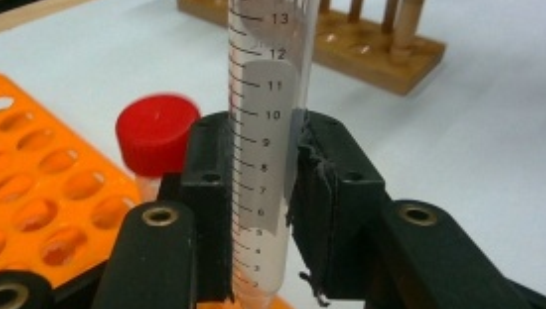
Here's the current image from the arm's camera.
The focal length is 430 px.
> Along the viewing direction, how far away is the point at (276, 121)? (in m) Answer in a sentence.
Along the camera's viewing axis, the point at (276, 121) is 0.083 m out.
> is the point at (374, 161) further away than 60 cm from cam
no
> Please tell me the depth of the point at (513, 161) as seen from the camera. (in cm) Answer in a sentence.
In camera coordinates, the point at (513, 161) has a depth of 27.2 cm.
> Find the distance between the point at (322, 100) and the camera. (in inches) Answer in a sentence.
The distance from the camera to the point at (322, 100) is 12.3 in.
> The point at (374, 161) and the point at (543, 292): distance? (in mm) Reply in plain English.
Straight-line distance, the point at (374, 161) to the point at (543, 292): 101 mm.
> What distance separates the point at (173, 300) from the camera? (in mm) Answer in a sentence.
The range from the camera to the point at (173, 300) is 54 mm.
